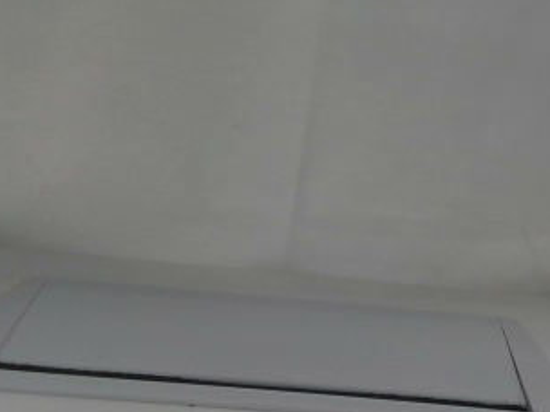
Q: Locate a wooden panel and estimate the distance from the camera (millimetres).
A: not found
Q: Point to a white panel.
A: (259, 351)
